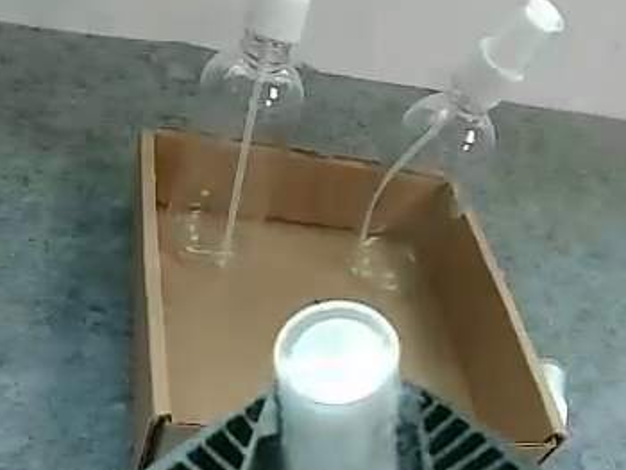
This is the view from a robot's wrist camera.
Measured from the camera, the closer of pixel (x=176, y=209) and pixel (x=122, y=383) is pixel (x=122, y=383).
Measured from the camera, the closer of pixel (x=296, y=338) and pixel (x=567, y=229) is pixel (x=296, y=338).
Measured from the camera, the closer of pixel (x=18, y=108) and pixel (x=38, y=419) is pixel (x=38, y=419).
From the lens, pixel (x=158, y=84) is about 54.6 cm away.
